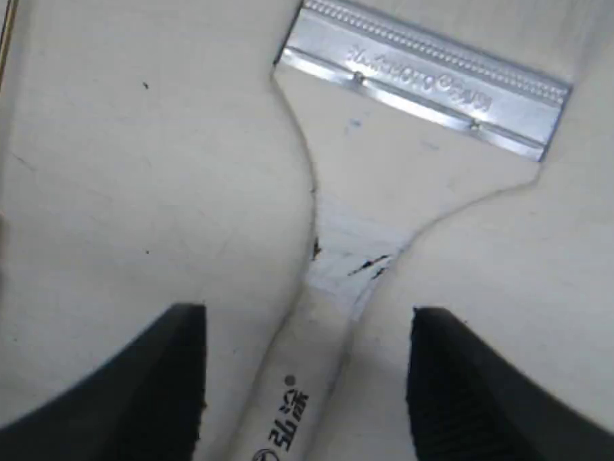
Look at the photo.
Give a pixel on a silver ferrule, and its distance along the optical axis in centimetres. If it isn't there, say "missing".

(427, 91), 20.1 cm

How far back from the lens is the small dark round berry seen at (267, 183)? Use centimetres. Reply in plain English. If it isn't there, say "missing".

missing

